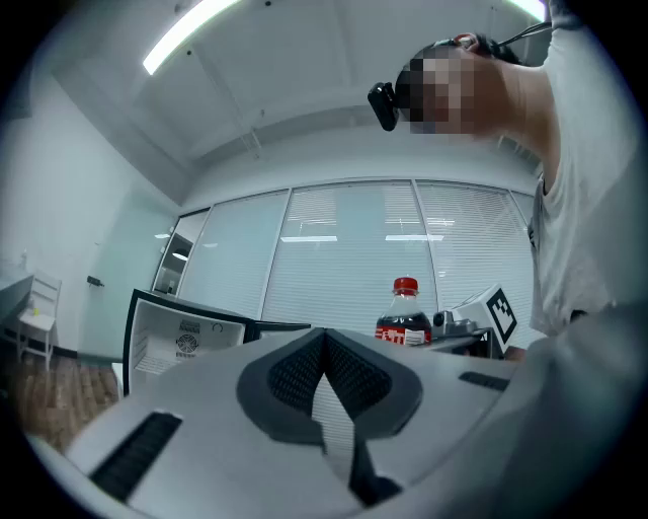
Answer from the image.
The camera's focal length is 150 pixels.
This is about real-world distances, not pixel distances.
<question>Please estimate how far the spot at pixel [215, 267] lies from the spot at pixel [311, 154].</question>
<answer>approx. 1.58 metres</answer>
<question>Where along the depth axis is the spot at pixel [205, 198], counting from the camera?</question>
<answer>approx. 1.78 metres</answer>
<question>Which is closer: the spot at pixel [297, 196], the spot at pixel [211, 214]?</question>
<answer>the spot at pixel [297, 196]</answer>
